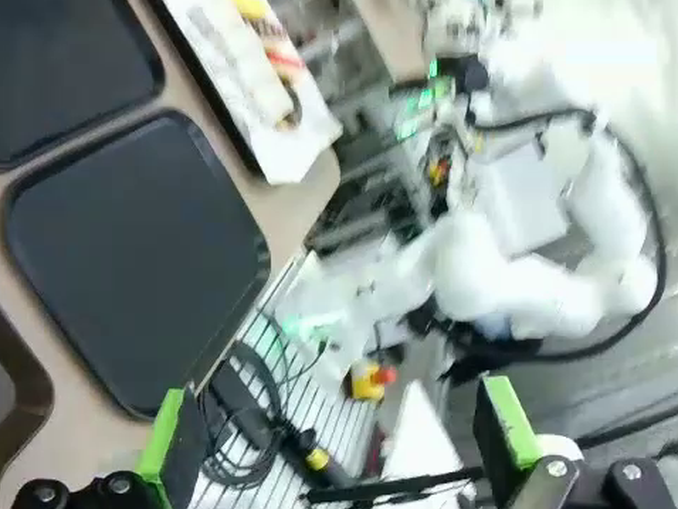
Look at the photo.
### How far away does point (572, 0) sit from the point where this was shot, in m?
around 3.30 m

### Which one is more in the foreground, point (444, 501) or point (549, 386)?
point (444, 501)

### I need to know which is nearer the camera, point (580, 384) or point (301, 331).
point (301, 331)

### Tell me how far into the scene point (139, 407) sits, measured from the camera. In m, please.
around 0.43 m

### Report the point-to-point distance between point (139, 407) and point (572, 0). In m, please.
around 4.04 m

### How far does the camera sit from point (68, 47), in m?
around 0.47 m

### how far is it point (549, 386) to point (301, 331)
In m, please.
around 3.07 m

